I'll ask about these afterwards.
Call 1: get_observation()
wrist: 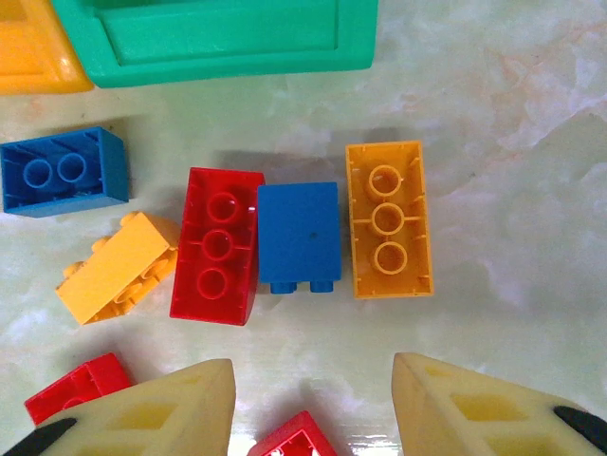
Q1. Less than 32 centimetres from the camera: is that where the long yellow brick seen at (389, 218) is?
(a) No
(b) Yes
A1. (b)

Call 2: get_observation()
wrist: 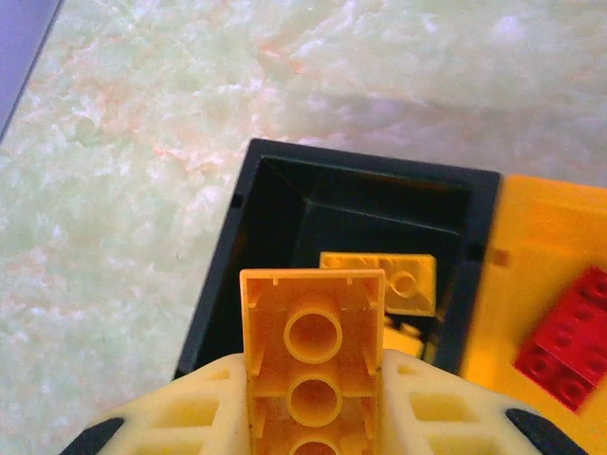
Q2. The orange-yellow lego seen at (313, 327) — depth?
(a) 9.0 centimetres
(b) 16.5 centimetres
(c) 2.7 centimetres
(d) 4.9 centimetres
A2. (a)

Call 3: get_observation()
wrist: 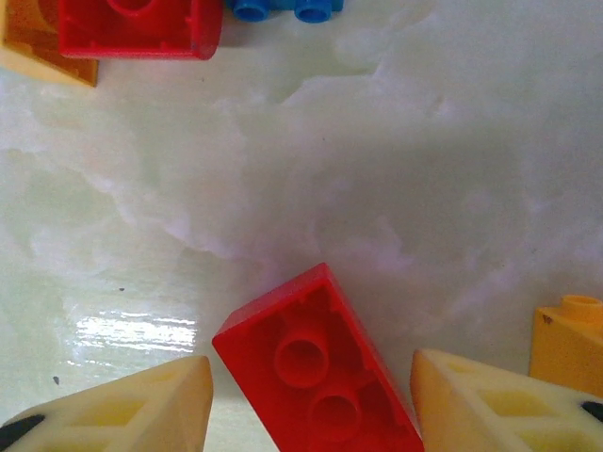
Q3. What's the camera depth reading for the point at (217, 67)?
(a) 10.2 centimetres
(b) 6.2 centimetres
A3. (a)

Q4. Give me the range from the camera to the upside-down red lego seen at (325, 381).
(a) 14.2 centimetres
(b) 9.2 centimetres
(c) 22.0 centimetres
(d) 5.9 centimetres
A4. (b)

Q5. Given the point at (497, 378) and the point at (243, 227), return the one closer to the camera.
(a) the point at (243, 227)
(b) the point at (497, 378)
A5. (b)

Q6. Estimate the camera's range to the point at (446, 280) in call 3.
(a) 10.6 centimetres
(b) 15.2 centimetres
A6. (a)

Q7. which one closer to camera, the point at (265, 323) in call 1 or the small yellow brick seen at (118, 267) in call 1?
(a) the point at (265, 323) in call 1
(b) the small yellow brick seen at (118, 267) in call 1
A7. (b)

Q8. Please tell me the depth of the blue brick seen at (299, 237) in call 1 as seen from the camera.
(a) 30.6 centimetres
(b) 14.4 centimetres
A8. (b)

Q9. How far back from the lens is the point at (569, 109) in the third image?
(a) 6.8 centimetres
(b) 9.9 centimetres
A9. (b)

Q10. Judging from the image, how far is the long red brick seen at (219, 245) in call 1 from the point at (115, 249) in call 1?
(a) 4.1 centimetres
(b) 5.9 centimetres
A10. (a)

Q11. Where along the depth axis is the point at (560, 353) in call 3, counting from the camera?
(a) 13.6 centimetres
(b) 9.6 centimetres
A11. (b)

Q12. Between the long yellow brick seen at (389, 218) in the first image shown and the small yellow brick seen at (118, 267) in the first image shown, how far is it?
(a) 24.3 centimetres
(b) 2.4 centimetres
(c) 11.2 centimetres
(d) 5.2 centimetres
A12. (c)

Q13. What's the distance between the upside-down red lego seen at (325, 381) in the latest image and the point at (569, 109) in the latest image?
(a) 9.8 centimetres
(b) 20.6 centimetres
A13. (a)

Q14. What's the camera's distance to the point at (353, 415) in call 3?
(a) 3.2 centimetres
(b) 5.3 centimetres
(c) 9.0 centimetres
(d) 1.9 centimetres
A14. (c)

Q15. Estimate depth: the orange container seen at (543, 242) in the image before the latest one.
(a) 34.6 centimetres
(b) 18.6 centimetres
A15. (b)

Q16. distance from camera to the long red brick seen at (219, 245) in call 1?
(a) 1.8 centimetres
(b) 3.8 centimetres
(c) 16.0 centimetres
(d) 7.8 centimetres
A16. (c)

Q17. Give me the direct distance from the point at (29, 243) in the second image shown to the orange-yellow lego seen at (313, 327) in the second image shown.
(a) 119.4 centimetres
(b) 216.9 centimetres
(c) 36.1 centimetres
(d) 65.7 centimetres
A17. (c)

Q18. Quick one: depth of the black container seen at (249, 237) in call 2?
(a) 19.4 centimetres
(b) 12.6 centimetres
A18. (a)

